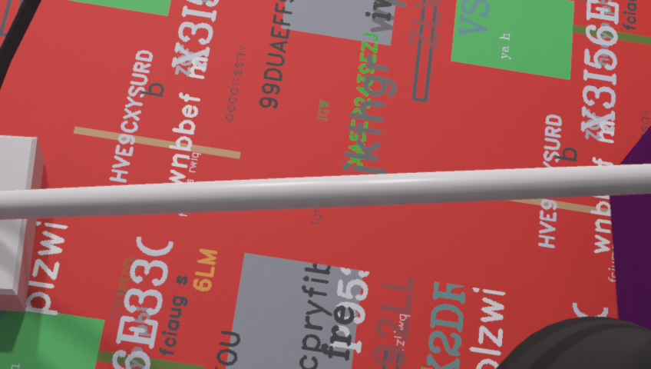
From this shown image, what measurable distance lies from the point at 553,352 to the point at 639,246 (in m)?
0.21

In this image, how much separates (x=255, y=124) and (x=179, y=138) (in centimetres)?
3.8

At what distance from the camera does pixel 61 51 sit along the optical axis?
59.9 centimetres

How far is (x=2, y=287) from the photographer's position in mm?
520

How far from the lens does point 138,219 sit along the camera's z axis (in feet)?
1.87

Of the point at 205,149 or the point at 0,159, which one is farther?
the point at 205,149

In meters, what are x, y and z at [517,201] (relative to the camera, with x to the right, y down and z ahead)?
(0.095, 0.009, 0.591)

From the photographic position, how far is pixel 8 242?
1.733 feet

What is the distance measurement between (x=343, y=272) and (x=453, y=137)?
0.09m

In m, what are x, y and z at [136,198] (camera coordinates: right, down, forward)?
(-0.054, 0.004, 0.341)

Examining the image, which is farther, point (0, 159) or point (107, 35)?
point (107, 35)

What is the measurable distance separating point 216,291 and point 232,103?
0.322 ft

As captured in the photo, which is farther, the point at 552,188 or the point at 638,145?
the point at 638,145

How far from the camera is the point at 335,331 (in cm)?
55.7

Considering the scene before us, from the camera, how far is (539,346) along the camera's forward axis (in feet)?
1.17

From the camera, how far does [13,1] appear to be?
60.7 centimetres

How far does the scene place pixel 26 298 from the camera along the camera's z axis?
0.55m

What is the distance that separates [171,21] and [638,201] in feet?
0.81

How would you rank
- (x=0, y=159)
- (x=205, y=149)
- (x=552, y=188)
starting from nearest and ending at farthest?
(x=552, y=188) → (x=0, y=159) → (x=205, y=149)

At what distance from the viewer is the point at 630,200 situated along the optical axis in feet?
1.85

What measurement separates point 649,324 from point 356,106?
0.587 feet

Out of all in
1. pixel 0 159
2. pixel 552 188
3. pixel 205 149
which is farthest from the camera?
pixel 205 149

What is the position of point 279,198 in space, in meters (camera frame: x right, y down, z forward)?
(-0.013, 0.004, 0.332)
